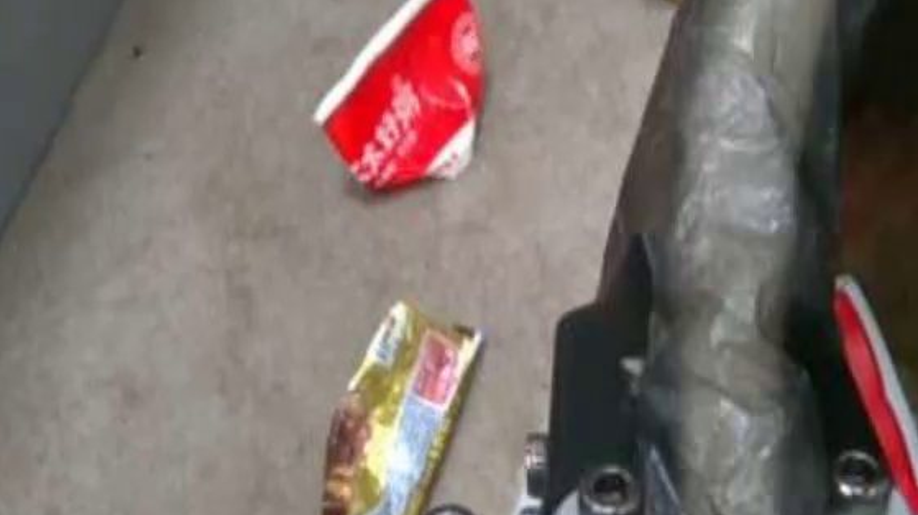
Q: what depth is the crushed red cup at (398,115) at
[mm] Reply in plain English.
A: From the viewpoint of this photo, the crushed red cup at (398,115) is 635 mm away.
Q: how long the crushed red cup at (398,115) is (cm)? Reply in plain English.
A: The overall length of the crushed red cup at (398,115) works out to 14.6 cm.
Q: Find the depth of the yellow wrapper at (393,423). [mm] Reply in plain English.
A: The yellow wrapper at (393,423) sits 514 mm from the camera.
